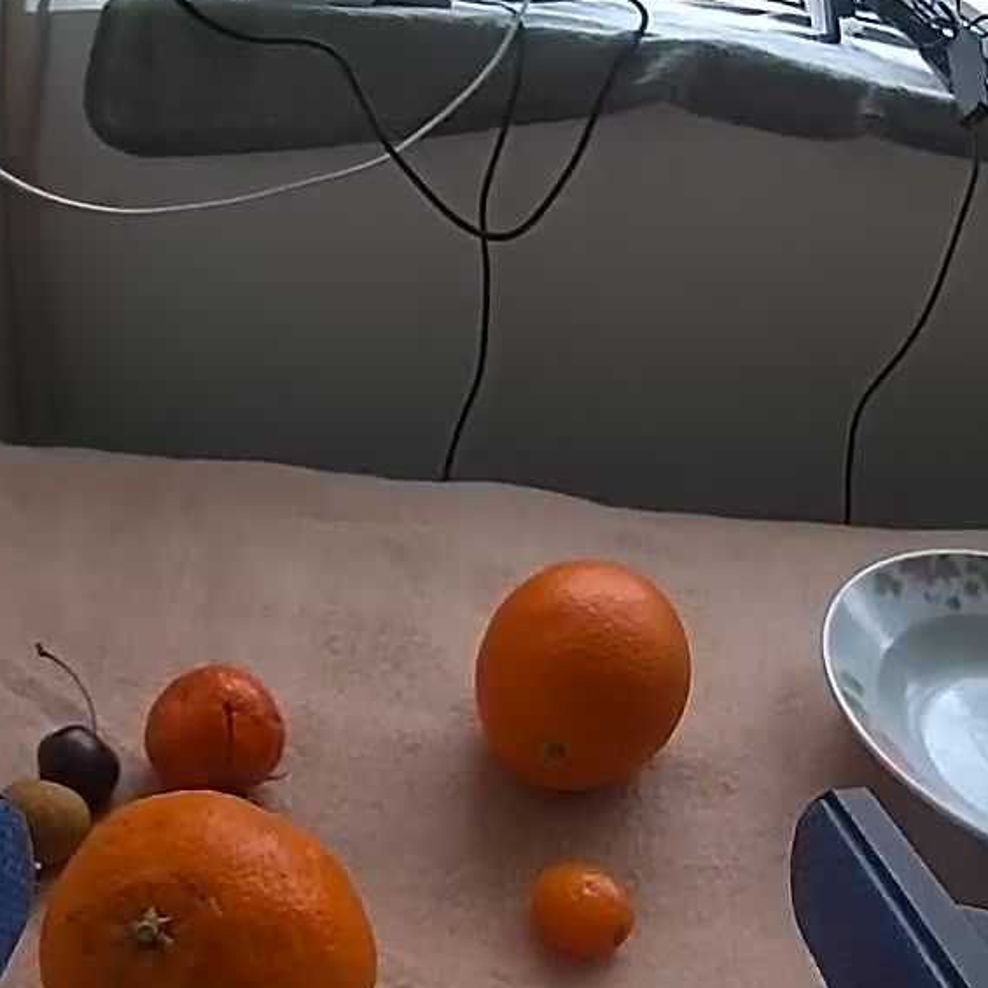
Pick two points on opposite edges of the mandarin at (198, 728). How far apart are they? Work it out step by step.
Actual size: about 4.1 cm
Endpoints: (144, 724), (285, 735)
Apparent size = sqrt((285 - 144)^2 + (735 - 724)^2) = 141 px
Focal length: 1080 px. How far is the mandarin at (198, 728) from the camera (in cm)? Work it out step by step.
Depth = focal length * actual size / apparent size = 1080 * 4.1 / 141 = 31.4 cm
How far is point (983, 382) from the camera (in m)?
0.579
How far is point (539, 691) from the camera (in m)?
0.294
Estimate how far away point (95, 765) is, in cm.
29.3
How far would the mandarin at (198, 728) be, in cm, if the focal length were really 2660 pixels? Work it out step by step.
Depth = focal length * actual size / apparent size = 2660 * 4.1 / 141 = 77.3 cm
